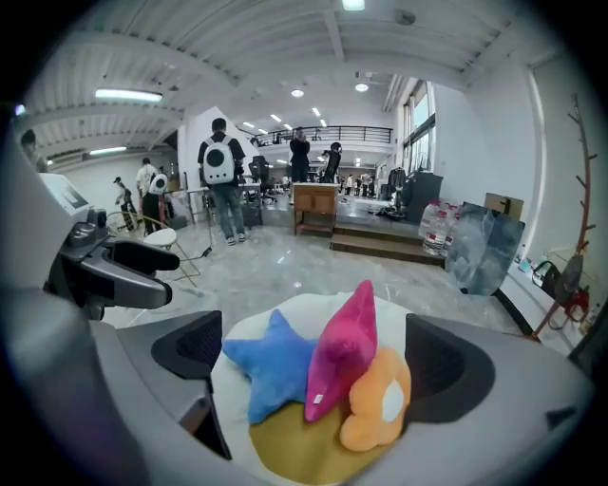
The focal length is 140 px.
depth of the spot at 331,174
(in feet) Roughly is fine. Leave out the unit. 7
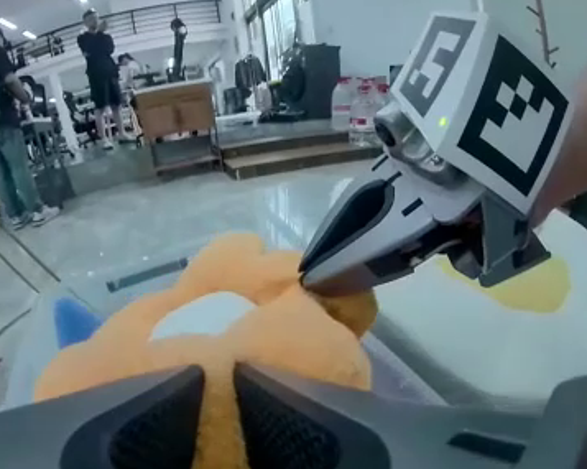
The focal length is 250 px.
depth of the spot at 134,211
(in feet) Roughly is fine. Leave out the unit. 5
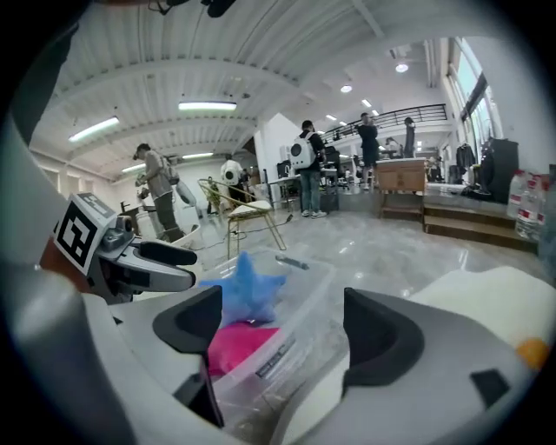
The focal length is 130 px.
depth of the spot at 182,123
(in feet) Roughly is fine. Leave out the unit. 8
